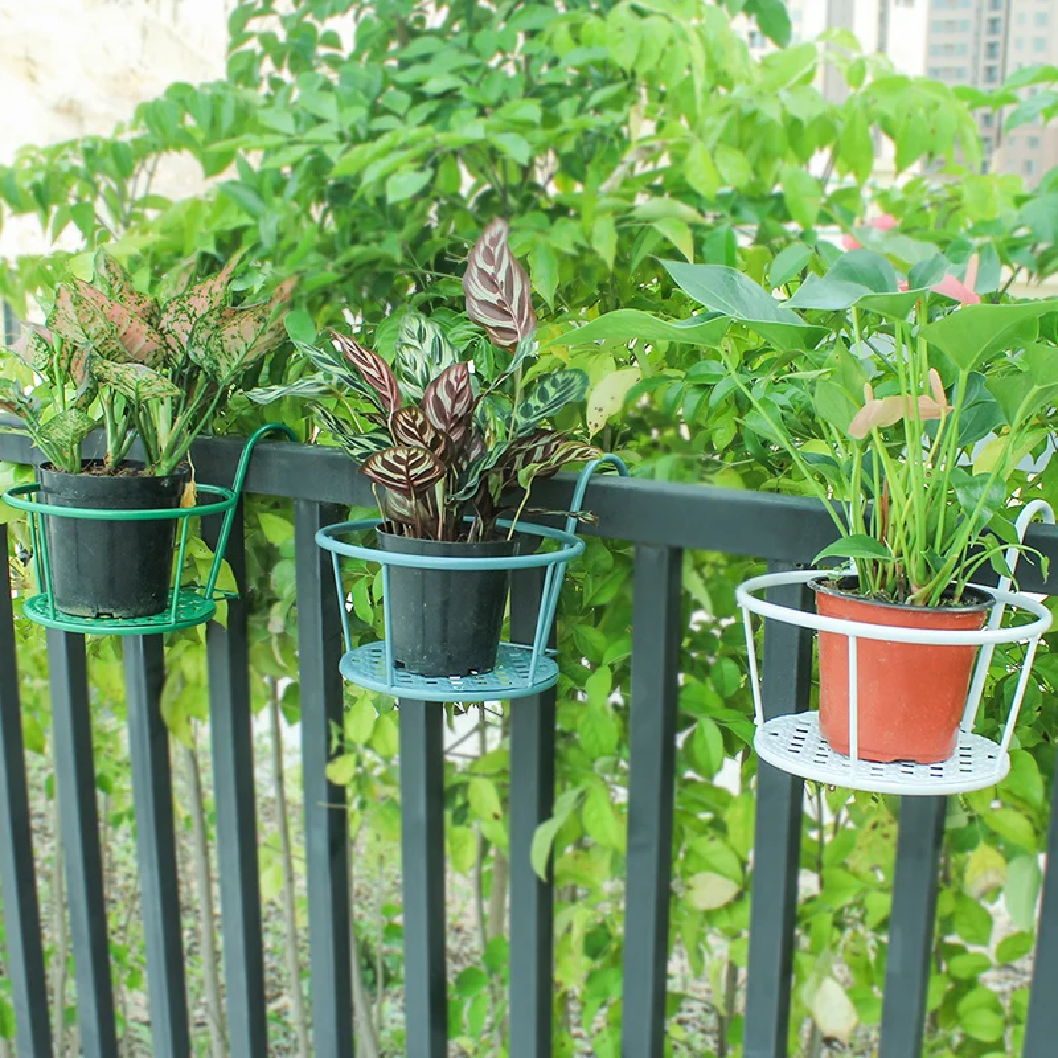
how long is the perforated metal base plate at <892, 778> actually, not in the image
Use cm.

16 cm

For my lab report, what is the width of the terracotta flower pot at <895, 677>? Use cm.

10 cm

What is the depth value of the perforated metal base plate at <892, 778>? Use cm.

102 cm

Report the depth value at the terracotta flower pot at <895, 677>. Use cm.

102 cm

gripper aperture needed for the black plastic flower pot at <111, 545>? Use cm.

12 cm

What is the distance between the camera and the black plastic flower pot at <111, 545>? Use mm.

1296 mm

